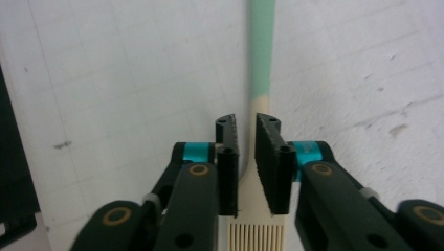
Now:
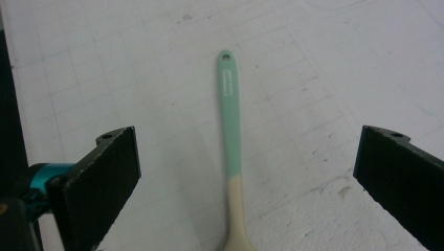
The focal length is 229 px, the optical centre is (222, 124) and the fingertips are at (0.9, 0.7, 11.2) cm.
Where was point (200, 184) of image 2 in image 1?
[216, 104]
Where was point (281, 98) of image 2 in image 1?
[334, 1]
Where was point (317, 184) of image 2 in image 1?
[365, 118]
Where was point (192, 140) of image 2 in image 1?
[208, 48]
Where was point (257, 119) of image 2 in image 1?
[297, 27]
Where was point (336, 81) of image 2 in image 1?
out of view
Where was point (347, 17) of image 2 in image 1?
out of view
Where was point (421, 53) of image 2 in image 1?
out of view
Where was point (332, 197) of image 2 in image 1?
[381, 135]
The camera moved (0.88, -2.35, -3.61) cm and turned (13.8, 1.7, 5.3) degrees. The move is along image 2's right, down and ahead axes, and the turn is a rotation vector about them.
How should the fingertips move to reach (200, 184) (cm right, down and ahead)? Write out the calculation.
In image 1: (216, 104)
Lens distortion: small
With the camera's turn undone = (216, 104) rotated by (-13.8, -1.7, -5.3) degrees = (210, 160)
Shift in y = 160 - 184 = -24 px
Pixels from centre = 160 - 124 = 36 px
Depth = (focal length * move down - pixels from centre * move ahead) / shift = (229 * (-2.35) - 36 * (-3.61)) / (-24) = (-538.15 - (-129.96)) / (-24) = -408.19 / (-24) = 17.0 cm
Right of the camera = (x - centre x) * depth / focal length = (200 - 222) * 17.0 / 229 = -1.6 cm
Down from the camera = (y - centre y) * depth / focal length = (184 - 124) * 17.0 / 229 = 4.5 cm
From the fingertips = (right, down, depth) - fingertips = (-1.6, 4.5, 17.0) - (0.9, 0.7, 11.2) = (-2.5, 3.8, 5.8) cm
Between the fingers? no
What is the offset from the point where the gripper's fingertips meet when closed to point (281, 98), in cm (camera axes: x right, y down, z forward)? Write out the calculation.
In image 1: (334, 1)
Lens distortion: small
With the camera's turn undone = (334, 1) rotated by (-13.8, -1.7, -5.3) degrees = (308, 58)
Shift in y = 58 - 98 = -40 px
Pixels from centre = 58 - 124 = -66 px
Depth = (focal length * move down - pixels from centre * move ahead) / shift = (229 * (-2.35) - (-66) * (-3.61)) / (-40) = (-538.15 - 238.26) / (-40) = -776.41 / (-40) = 19.4 cm
Right of the camera = (x - centre x) * depth / focal length = (281 - 222) * 19.4 / 229 = 5.0 cm
Down from the camera = (y - centre y) * depth / focal length = (98 - 124) * 19.4 / 229 = -2.2 cm
From the fingertips = (right, down, depth) - fingertips = (5.0, -2.2, 19.4) - (0.9, 0.7, 11.2) = (4.1, -2.9, 8.2) cm
Between the fingers? no
